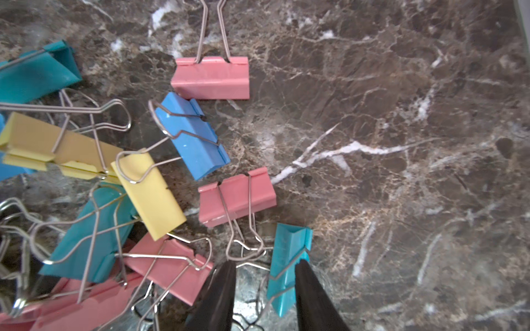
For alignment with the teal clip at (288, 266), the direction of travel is right.
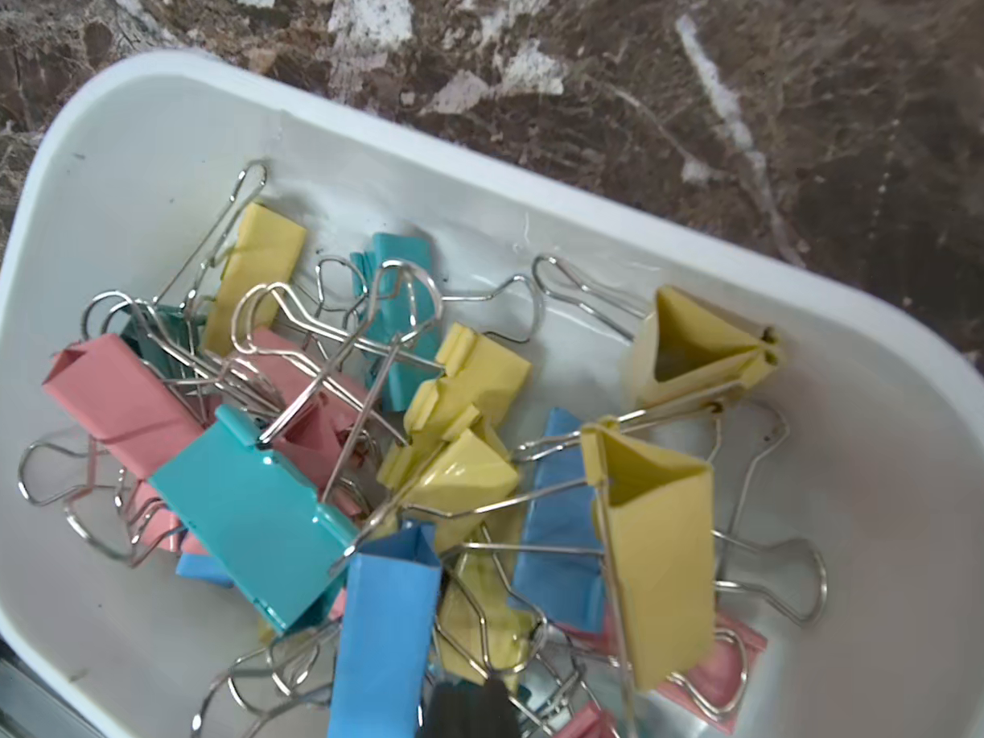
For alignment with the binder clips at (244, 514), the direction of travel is left.
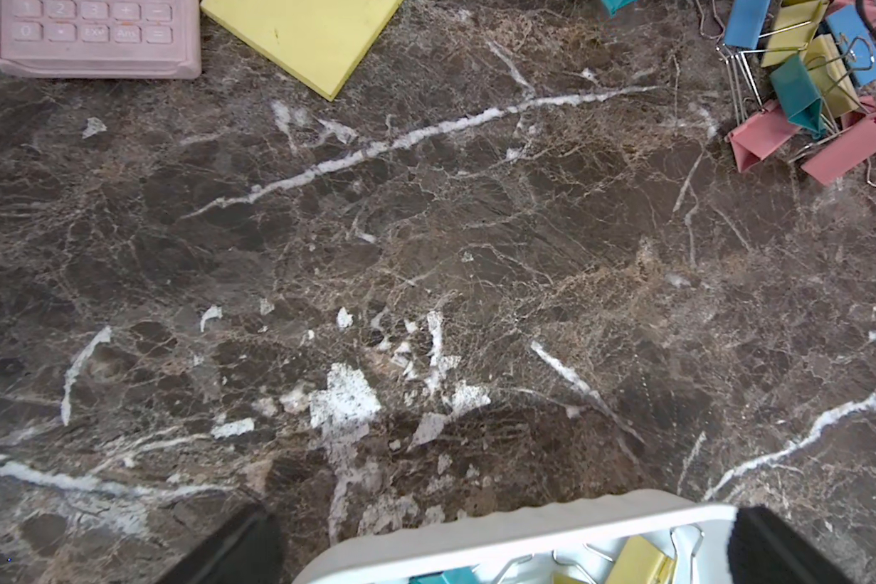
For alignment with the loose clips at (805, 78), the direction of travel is right.
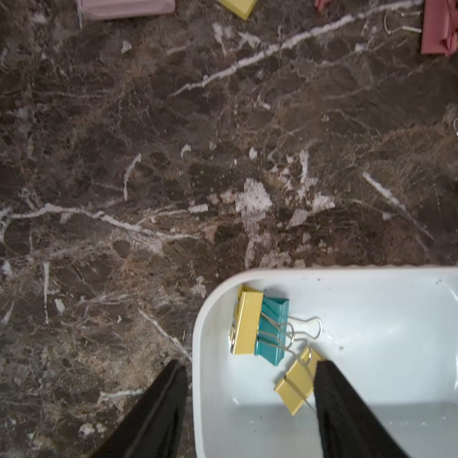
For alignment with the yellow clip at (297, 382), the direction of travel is right.
